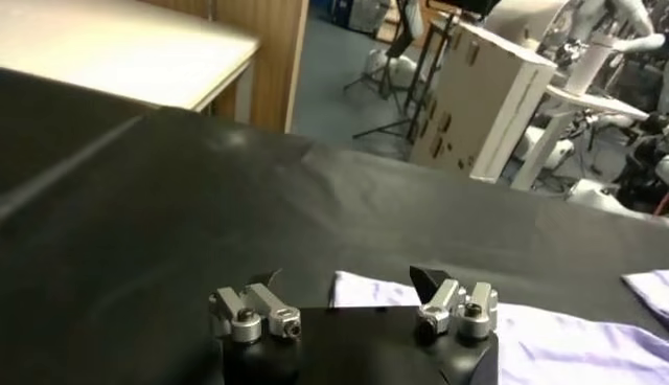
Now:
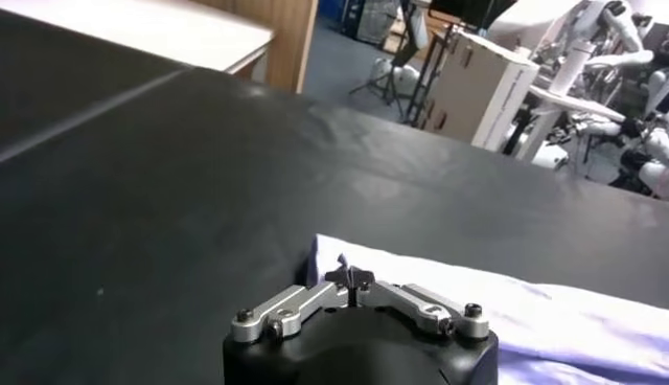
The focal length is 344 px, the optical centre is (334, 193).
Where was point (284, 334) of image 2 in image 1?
moved
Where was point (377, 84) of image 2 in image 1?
[373, 77]
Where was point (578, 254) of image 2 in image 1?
out of view
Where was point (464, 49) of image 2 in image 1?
[469, 45]
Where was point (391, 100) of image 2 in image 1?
[388, 95]
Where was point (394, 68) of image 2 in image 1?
[390, 60]
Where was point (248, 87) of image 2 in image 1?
[225, 132]
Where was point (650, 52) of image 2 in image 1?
[661, 36]
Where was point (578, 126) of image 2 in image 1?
[588, 118]
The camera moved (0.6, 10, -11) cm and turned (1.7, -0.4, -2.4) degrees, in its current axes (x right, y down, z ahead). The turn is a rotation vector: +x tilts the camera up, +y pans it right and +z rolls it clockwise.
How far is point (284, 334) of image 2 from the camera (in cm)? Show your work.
Match in image 1: it moved, so can't triangulate
Estimated depth: about 15.0 cm
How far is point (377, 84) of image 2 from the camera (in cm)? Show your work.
Match in image 1: (373, 77)
Lens distortion: small
Without the rotation = (373, 77) rotated by (-1.7, 0.4, 2.4) degrees = (380, 90)
Shift in y = 90 - 84 = 6 px, too small to triangulate
Estimated depth: about 375.2 cm
